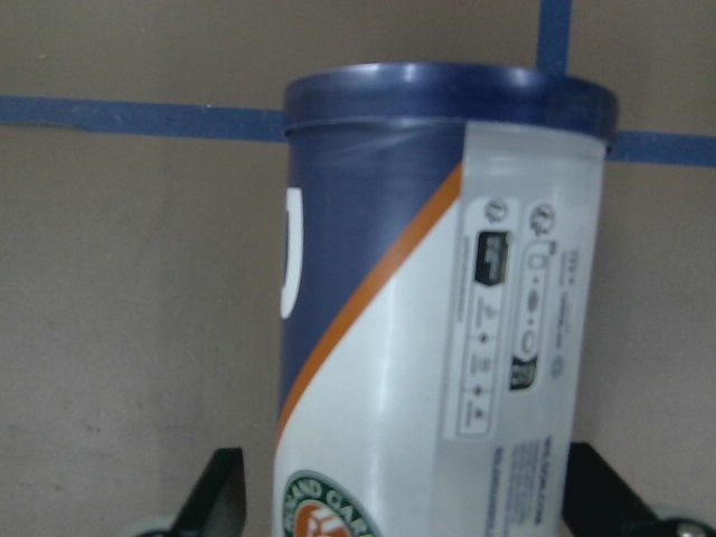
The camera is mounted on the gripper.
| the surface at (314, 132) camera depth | 103 millimetres |
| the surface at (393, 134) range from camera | 95 millimetres |
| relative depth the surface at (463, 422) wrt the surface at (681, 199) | -69 millimetres |
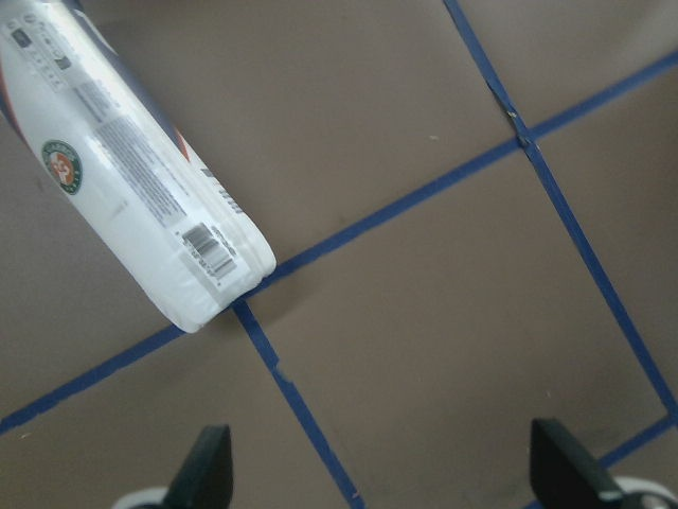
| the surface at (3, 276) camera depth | 322 millimetres |
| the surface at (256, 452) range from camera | 338 millimetres |
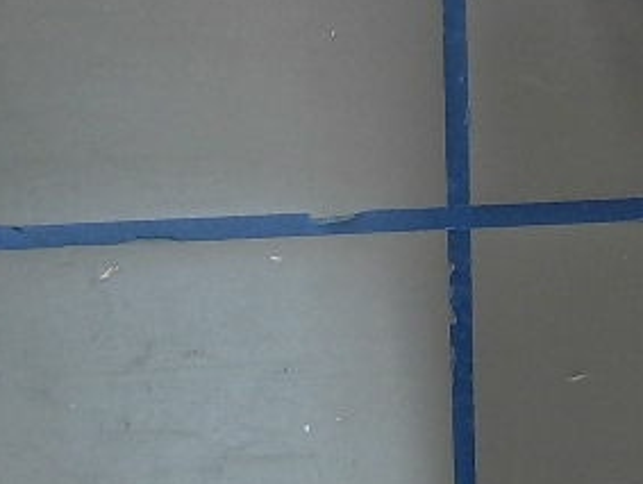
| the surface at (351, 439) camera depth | 471 millimetres |
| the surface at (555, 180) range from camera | 448 millimetres |
